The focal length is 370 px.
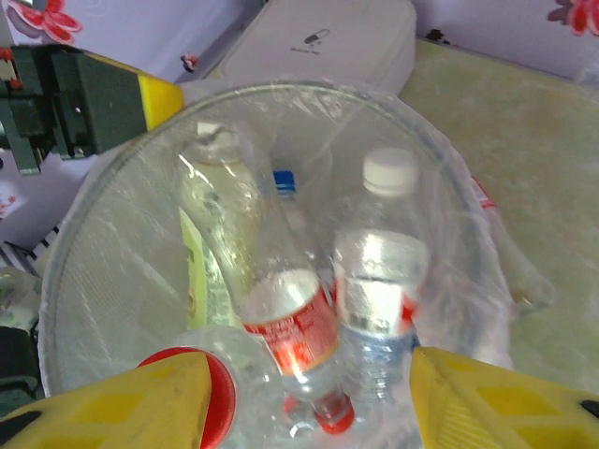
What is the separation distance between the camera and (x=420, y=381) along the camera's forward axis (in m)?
0.09

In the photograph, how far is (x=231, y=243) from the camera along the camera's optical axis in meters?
0.26

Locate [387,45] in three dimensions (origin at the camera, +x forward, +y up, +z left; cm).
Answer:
(50.2, 24.9, -11.8)

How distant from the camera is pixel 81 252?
0.25m

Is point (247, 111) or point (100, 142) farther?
point (247, 111)

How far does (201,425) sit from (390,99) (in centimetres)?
20.1

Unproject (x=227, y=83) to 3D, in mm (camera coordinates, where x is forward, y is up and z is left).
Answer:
(265, 103, 54)

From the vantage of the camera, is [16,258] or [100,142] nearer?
[100,142]

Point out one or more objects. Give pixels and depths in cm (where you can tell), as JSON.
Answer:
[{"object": "green label", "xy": [198, 257], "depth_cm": 27.4}, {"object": "red label", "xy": [292, 329]}, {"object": "white cap", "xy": [390, 172], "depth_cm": 19.6}]

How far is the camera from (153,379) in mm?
75

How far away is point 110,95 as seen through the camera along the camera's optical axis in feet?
0.73

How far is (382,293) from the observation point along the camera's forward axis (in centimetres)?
19.4

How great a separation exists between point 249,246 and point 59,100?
0.479ft

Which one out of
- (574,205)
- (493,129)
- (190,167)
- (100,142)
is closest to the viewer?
(100,142)

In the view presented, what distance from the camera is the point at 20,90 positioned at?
0.19m

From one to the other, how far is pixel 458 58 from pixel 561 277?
1.208 ft

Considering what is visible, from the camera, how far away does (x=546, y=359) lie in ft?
1.25

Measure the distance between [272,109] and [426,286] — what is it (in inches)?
6.46
